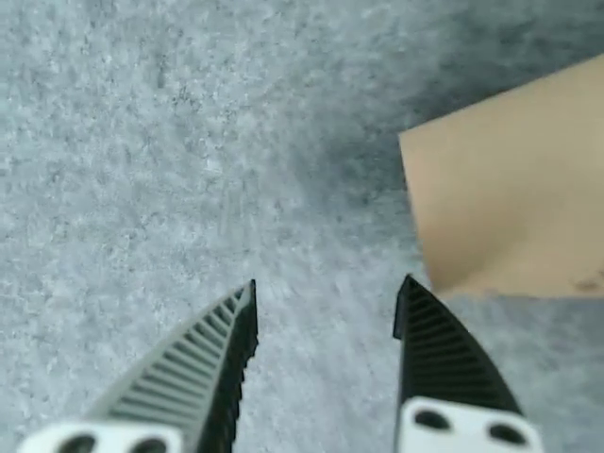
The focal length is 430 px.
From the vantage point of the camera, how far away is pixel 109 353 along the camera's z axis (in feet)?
0.591

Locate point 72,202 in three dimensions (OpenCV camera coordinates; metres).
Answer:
(-0.091, -0.010, 0.171)

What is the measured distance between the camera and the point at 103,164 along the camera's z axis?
167 mm

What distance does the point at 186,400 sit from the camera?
83 millimetres

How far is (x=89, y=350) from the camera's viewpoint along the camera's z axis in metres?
0.181

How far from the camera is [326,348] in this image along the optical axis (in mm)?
169

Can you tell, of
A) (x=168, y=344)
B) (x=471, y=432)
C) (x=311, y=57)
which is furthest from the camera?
(x=311, y=57)

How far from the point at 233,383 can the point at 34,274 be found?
0.125 m

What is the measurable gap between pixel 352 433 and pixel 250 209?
0.100 metres

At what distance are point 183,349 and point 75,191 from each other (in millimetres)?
104

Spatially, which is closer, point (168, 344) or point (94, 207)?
point (168, 344)

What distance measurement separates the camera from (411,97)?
151mm

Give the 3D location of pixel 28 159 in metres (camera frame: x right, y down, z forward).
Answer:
(-0.108, -0.027, 0.170)

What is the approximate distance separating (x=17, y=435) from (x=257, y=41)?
0.660 ft

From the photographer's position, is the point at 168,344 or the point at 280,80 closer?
the point at 168,344

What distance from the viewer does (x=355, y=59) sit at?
151 millimetres

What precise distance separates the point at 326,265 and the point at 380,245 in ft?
0.072

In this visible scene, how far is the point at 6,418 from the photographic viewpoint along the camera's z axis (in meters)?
0.191

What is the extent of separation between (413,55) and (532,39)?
40 millimetres

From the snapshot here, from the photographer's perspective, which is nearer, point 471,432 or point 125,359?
point 471,432

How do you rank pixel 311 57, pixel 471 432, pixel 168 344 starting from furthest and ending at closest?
pixel 311 57, pixel 168 344, pixel 471 432

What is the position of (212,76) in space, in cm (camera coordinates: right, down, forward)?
(-3.2, -5.5, 15.7)

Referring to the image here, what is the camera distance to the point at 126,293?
175 millimetres
